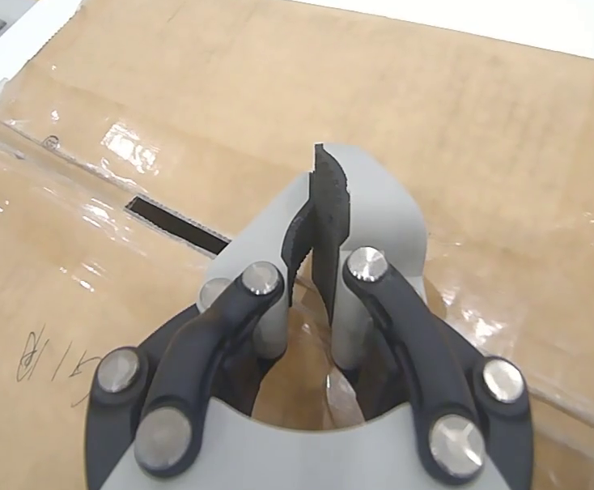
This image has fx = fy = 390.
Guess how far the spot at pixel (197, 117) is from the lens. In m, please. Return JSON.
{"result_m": 0.164}
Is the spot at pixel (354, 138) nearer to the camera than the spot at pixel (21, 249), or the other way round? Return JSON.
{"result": "spot at pixel (354, 138)"}
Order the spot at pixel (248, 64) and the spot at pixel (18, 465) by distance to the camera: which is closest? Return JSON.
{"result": "spot at pixel (18, 465)"}
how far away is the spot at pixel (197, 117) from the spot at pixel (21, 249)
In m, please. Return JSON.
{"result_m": 0.087}
